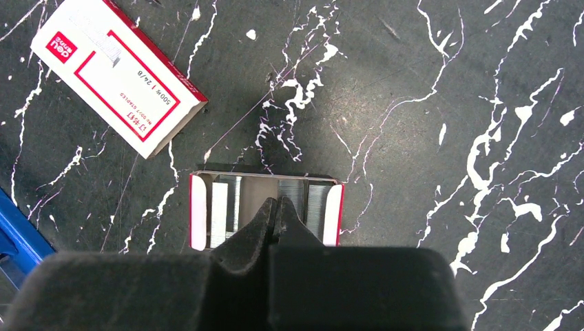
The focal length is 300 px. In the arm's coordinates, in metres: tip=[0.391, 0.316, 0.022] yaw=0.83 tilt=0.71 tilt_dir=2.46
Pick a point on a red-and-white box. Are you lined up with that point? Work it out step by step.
Red-and-white box: pixel (104, 58)
Going straight down, the gripper lands at: (277, 201)
Offset right in the image: about -0.074 m
Offset up in the image: about 0.069 m
Image right, in the arm's axes = (cos(yaw), sin(yaw)) = (cos(0.83), sin(0.83)) = (0.675, 0.738)
Image up, in the arm's axes = (-sin(yaw), cos(yaw)) = (-0.738, 0.675)
Move = offset right * image right + offset up * image up = -0.074 * (0.675, 0.738) + 0.069 * (-0.738, 0.675) = (-0.101, -0.008) m
Target = tip + move = (0.391, 0.316) + (-0.101, -0.008) = (0.290, 0.308) m
Distance to move = sqrt((-0.101)^2 + (-0.008)^2) = 0.101 m
Lined up (within 0.02 m)? 0.101 >= 0.02, so no
